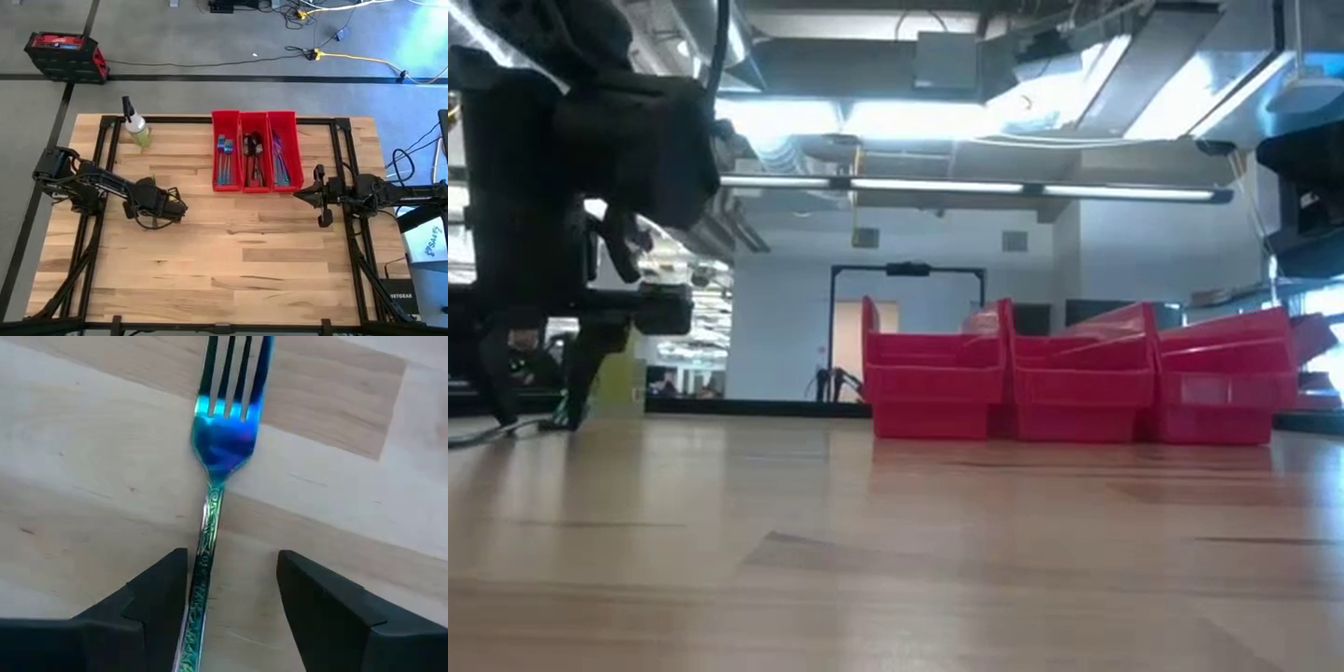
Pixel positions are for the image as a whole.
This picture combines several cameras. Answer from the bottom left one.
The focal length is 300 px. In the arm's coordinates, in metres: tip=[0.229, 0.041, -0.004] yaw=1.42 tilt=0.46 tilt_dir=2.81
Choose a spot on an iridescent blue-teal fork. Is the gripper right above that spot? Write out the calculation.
Iridescent blue-teal fork: pixel (221, 439)
Going straight down, the gripper lands at: (220, 557)
Gap right in the image ~ -0.001 m
Gap up in the image ~ 0.044 m
Image right, in the arm's axes = (cos(yaw), sin(yaw)) = (cos(1.42), sin(1.42)) = (0.150, 0.989)
Image up, in the arm's axes = (-sin(yaw), cos(yaw)) = (-0.989, 0.150)
Move = gap right * image right + gap up * image up = -0.001 * (0.150, 0.989) + 0.044 * (-0.989, 0.150) = (-0.044, 0.006) m
Goal = tip + move = (0.229, 0.041) + (-0.044, 0.006) = (0.185, 0.047) m
Length of the move = sqrt((-0.044)**2 + 0.006**2) = 0.044 m
Lined up (within 0.02 m)? 0.044 >= 0.02, so no
